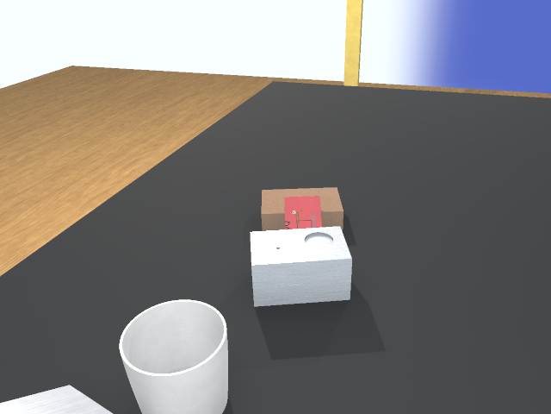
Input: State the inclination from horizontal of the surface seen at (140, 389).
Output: 86°.
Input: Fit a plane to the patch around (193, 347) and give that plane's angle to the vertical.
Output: 5°.
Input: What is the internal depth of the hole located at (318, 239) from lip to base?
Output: 0.3cm.
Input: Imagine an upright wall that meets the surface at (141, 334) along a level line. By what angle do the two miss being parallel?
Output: 3°.
